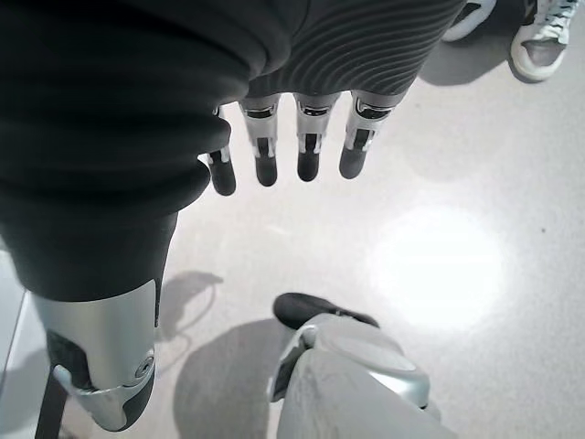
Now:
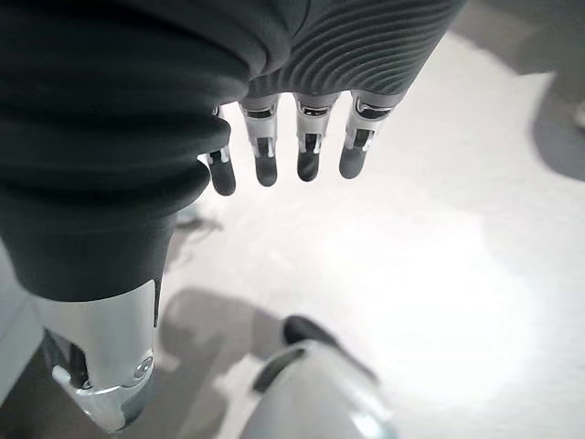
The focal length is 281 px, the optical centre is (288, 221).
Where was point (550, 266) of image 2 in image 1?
[484, 160]
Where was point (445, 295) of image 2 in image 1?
[412, 225]
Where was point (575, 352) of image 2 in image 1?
[540, 221]
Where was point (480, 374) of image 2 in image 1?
[472, 278]
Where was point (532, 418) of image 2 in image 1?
[534, 295]
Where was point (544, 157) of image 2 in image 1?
[437, 76]
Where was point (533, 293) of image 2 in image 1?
[481, 188]
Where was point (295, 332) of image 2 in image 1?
[297, 318]
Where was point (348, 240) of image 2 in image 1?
[310, 216]
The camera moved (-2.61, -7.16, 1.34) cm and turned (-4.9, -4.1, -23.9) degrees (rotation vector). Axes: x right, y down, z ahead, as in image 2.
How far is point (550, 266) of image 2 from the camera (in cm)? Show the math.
In image 1: (484, 160)
Lens distortion: small
With the camera's turn undone = (484, 160) rotated by (4.9, 4.1, 23.9) degrees = (531, 226)
Disparity in y = 226 - 266 = -40 px
Pixels from centre = 226 - 221 = 5 px
Depth = (focal length * move down - pixels from centre * move ahead) / disparity = (281 * (-7.16) - 5 * 1.34) / (-40) = (-2011.96 - 6.7) / (-40) = -2018.66 / (-40) = 50.5 cm
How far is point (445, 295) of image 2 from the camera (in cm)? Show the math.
In image 1: (412, 225)
Lens distortion: small
With the camera's turn undone = (412, 225) rotated by (4.9, 4.1, 23.9) degrees = (428, 257)
Disparity in y = 257 - 295 = -38 px
Pixels from centre = 257 - 221 = 36 px
Depth = (focal length * move down - pixels from centre * move ahead) / disparity = (281 * (-7.16) - 36 * 1.34) / (-38) = (-2011.96 - 48.24) / (-38) = -2060.2 / (-38) = 54.2 cm
